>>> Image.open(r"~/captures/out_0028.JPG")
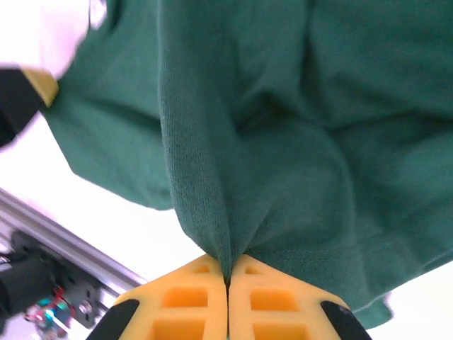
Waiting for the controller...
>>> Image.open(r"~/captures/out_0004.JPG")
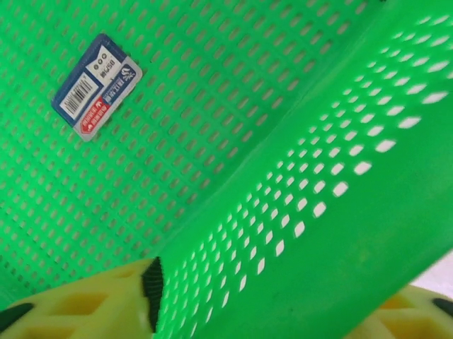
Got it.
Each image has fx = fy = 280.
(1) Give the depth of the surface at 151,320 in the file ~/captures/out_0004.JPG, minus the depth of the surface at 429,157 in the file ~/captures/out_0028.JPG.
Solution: -3.0 inches
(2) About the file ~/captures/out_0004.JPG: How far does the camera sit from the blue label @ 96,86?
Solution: 6.7 inches
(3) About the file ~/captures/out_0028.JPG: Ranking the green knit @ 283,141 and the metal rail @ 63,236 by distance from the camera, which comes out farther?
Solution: the metal rail
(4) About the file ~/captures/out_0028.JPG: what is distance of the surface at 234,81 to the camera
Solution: 7.6 inches
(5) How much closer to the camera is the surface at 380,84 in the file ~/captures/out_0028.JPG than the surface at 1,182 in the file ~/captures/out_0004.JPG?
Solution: 1.2 inches
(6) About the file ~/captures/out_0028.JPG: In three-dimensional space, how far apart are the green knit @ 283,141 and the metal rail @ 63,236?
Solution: 12.9 inches
